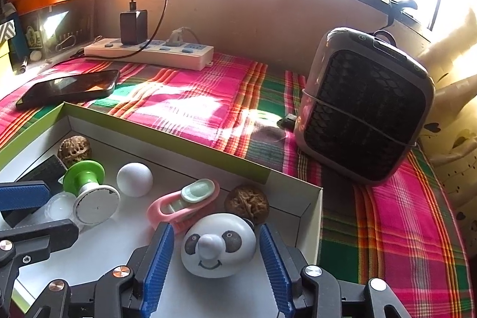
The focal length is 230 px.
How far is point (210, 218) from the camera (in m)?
0.134
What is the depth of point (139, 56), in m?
0.343
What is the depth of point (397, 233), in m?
0.160
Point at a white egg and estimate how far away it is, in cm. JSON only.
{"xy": [135, 177], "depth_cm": 14.6}
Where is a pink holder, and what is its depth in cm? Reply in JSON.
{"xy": [182, 220], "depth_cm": 13.6}
